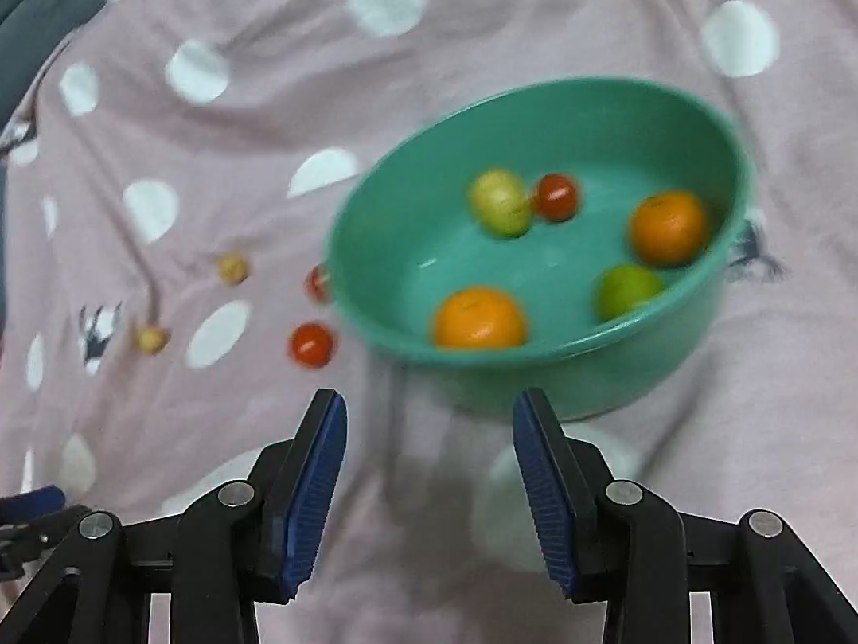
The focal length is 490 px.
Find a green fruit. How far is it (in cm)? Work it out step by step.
Position in the image: (500, 201)
Edge pixels: (489, 170), (511, 238)
Size in the image = √((511 - 489)² + (238 - 170)²) = 71 px
Real size ≈ 4.5 cm
Distance from the camera = focal length · real size / size in the image = 490 · 4.5 / 71 = 31.1 cm
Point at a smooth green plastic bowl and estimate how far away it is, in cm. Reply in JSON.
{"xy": [407, 240], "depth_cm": 29.5}
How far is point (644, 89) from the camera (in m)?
0.242
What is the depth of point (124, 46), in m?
0.416
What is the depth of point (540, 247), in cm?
29.4
